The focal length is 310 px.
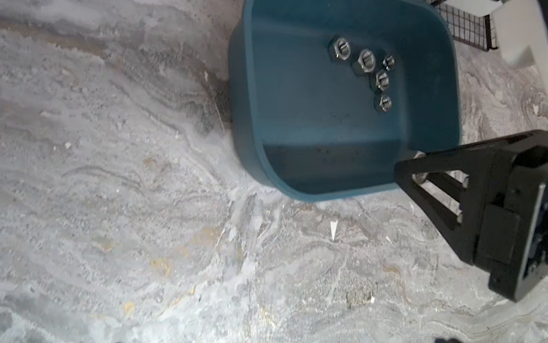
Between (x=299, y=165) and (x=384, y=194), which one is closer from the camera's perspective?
(x=299, y=165)

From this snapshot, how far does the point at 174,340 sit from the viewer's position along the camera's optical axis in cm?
24.0

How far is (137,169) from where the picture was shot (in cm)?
23.2

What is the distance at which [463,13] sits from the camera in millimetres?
435

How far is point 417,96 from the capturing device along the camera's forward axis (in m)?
0.34

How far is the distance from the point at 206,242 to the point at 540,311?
1.991 feet

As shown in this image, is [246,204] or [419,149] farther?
[419,149]

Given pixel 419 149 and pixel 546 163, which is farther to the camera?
pixel 419 149

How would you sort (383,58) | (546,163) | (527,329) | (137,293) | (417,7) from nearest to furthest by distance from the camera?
1. (546,163)
2. (137,293)
3. (417,7)
4. (383,58)
5. (527,329)

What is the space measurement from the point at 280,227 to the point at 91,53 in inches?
7.58

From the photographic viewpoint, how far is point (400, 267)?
0.36 metres

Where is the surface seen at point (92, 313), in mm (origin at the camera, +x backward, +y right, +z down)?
(-215, -122, 90)

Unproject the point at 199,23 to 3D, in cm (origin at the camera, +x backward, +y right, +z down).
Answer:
(-25.8, -6.0, -11.3)

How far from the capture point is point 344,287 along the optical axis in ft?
1.05

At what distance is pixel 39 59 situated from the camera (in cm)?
20.7

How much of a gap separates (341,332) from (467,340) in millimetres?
230

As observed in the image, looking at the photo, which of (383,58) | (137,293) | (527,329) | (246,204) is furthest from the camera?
(527,329)

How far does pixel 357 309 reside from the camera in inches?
12.88

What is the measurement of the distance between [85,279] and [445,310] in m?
0.41

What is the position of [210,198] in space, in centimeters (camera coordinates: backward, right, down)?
(-25.6, -5.2, 2.1)

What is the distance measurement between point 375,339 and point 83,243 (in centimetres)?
29.8

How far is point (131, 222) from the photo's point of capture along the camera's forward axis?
0.23 meters

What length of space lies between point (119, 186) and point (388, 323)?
0.31 meters
